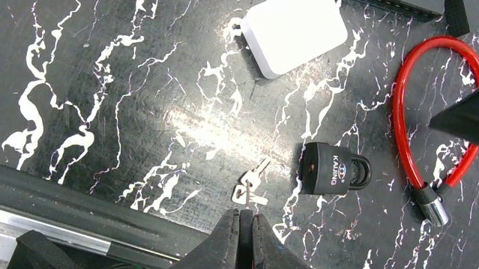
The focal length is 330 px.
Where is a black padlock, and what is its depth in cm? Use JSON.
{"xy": [334, 170], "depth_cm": 34.9}
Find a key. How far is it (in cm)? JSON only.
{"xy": [250, 180], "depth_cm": 34.2}
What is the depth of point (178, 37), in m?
0.311
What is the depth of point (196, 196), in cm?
32.5
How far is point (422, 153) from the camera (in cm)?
42.8
